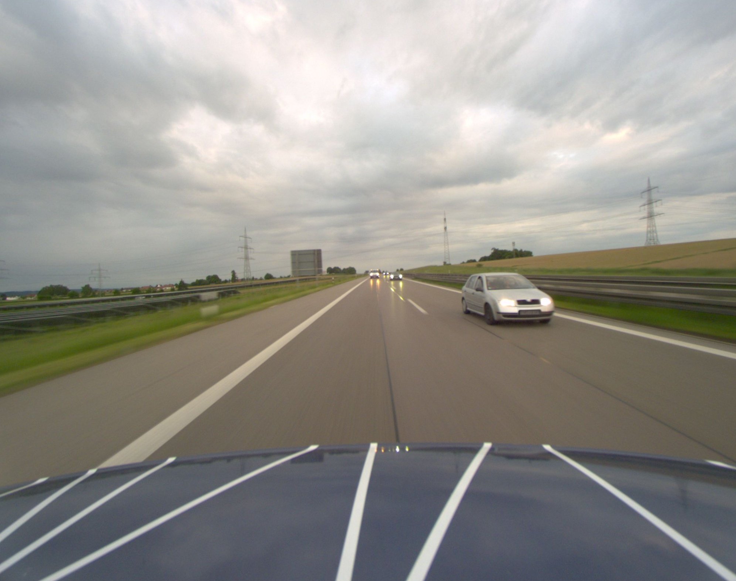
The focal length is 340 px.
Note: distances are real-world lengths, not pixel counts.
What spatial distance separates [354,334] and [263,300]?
47.1 ft

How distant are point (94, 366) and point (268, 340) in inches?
134

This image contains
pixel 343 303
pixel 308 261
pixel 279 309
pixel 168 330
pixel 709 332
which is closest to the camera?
pixel 709 332

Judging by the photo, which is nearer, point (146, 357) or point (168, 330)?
point (146, 357)

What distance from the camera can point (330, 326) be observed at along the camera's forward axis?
34.8 ft

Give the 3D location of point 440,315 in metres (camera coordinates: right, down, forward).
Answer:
(2.66, 0.90, 12.30)

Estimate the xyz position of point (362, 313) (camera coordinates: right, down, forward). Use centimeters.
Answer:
(-21, 91, 1339)

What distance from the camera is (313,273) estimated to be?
43371 mm

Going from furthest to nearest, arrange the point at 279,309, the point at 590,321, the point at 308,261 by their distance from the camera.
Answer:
the point at 308,261, the point at 279,309, the point at 590,321

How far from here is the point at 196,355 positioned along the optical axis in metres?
7.39

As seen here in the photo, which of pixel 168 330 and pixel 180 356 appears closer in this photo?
pixel 180 356

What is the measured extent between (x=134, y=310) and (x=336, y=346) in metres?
87.2

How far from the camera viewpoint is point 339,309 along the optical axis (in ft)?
50.1

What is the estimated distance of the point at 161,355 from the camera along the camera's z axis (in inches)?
292

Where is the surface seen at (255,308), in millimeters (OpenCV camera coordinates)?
(-5546, 852, 16761)

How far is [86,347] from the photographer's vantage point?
28.3 feet

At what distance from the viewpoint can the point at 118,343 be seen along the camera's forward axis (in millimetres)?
9597

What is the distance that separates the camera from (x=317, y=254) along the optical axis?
142 ft

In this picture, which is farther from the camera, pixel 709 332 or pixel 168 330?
pixel 168 330

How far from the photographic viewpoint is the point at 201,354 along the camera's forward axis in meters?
7.40

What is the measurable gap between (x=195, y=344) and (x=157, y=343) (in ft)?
3.39

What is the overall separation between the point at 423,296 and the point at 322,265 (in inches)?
962

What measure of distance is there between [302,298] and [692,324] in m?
19.1
